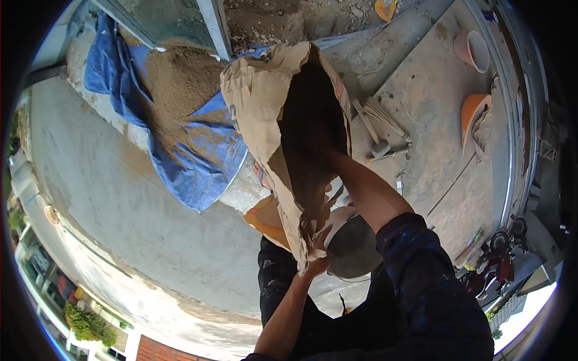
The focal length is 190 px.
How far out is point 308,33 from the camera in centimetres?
52.9

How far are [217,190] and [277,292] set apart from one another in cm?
55.7

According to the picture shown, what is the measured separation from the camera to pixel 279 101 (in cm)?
15.1

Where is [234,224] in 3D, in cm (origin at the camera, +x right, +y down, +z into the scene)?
(-30.8, 22.3, 98.9)

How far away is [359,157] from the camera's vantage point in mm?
815

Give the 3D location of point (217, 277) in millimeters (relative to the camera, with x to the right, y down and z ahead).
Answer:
(-612, 781, 1325)

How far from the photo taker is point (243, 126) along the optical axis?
0.559 feet

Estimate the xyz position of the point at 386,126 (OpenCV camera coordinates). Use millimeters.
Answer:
(440, -268, 739)

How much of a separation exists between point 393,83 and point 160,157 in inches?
42.99

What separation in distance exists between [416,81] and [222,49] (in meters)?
0.83

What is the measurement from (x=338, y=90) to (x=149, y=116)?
80.4cm

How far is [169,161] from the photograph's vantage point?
73.2 cm

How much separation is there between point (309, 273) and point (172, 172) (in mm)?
723

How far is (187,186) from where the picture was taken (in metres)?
0.80

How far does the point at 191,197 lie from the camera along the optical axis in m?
0.81

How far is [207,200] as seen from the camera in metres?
0.85

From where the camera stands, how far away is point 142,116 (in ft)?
2.08
